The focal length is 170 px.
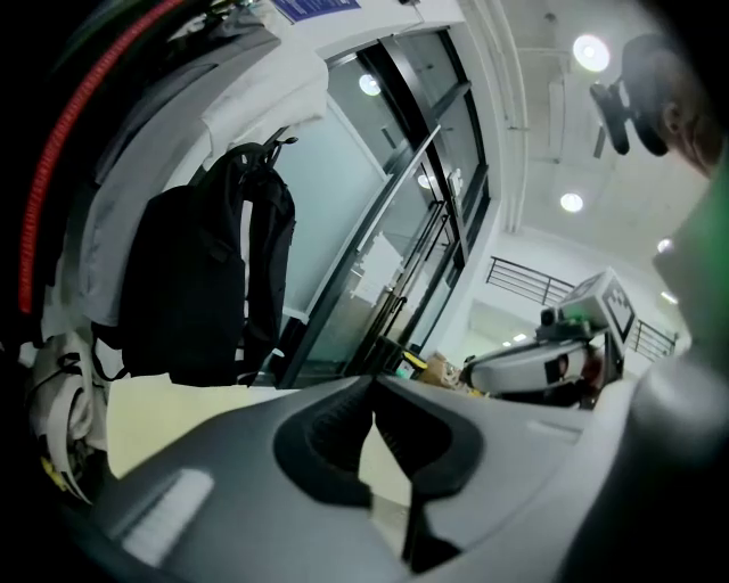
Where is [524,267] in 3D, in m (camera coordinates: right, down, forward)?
(3.807, -0.579, 3.371)

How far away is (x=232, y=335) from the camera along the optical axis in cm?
24.4

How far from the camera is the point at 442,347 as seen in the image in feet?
10.257

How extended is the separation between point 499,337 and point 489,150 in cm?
433.3

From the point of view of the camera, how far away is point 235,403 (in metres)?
0.171

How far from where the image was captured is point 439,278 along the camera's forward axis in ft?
8.066

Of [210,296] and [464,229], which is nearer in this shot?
[210,296]

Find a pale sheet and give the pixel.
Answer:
[171, 421]

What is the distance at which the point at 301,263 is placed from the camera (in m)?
1.020

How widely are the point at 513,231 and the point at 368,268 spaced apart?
4878 mm

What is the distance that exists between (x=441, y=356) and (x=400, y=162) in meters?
2.735

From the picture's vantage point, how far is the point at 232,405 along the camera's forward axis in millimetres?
165

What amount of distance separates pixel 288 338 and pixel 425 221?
1777 millimetres

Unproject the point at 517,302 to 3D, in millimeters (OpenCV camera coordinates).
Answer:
(3385, 275, 3221)

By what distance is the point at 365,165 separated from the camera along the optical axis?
41.41 inches

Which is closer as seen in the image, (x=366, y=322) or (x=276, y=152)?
(x=276, y=152)

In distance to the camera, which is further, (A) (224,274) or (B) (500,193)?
(B) (500,193)

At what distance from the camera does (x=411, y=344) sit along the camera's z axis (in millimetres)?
2862
